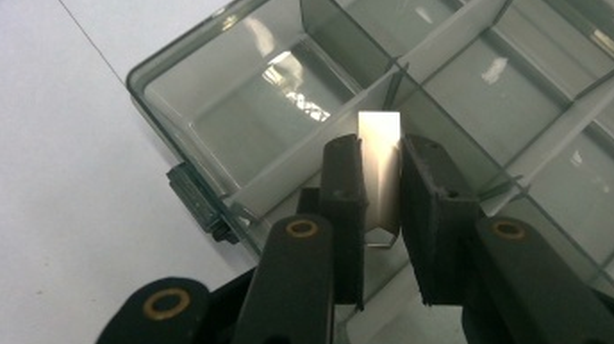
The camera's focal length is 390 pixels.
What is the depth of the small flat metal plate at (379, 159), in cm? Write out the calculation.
True span ~ 2.8 cm
Edge pixels: (380, 111), (380, 227)
Span in the image = 227 - 111 = 116 px
Distance from the camera = focal length * true span / span in the image = 390 * 2.8 / 116 = 9.4 cm
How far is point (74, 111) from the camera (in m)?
0.152
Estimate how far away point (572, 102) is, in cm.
15.7
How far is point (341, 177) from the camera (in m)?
0.082
